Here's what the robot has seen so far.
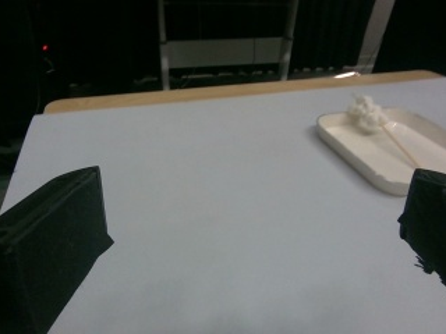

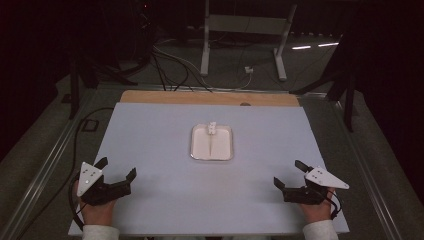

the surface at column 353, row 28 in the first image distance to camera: 225.9 cm
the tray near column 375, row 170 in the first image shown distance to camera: 28.9 cm
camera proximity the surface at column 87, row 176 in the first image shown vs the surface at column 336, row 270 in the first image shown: the surface at column 87, row 176 in the first image shown
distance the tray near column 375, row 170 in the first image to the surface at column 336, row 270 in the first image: 12.0 cm
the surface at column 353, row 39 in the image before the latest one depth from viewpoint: 230.8 cm
